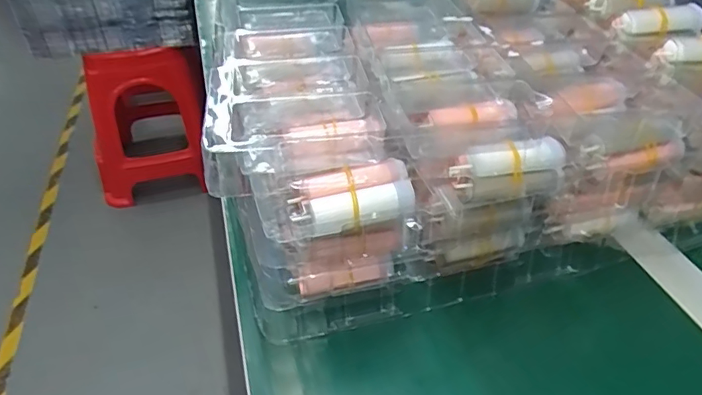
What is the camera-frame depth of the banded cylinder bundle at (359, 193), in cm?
29.0
